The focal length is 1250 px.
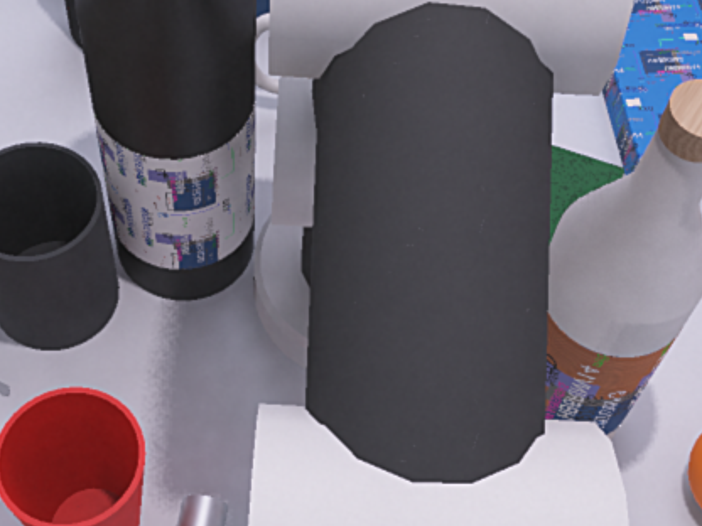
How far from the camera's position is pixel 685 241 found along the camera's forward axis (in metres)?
0.560

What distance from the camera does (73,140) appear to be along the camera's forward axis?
83.7cm

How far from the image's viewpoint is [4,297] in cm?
70.9

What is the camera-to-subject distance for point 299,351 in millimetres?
746

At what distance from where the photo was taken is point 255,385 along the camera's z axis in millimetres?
758

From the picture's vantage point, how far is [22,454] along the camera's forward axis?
2.100ft

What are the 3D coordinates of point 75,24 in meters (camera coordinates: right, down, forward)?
(-0.190, -0.164, 0.851)

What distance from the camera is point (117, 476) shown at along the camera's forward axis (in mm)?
693

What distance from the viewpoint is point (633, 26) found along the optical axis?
0.882 meters

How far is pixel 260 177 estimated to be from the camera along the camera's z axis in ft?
2.731
